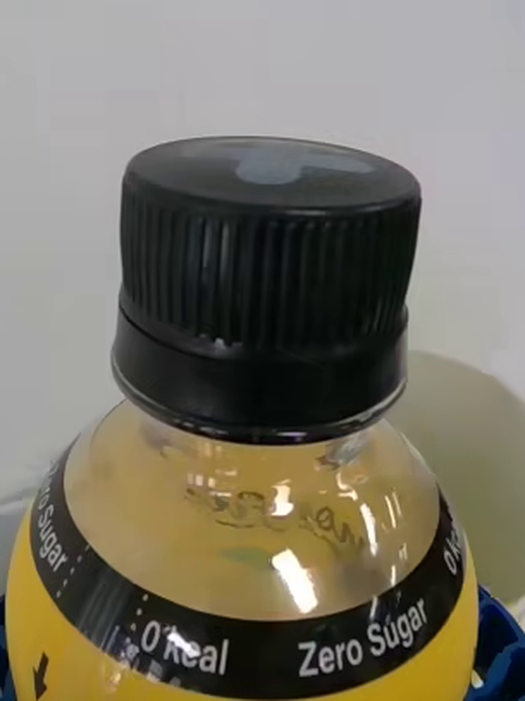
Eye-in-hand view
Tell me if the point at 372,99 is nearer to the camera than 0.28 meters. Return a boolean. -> False
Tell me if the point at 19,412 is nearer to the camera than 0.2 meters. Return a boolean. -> False
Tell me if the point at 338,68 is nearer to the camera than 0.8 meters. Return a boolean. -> True
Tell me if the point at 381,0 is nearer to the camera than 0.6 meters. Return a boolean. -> True
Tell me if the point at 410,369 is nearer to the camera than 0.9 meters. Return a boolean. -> True
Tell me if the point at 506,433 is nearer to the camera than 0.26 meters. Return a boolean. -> False
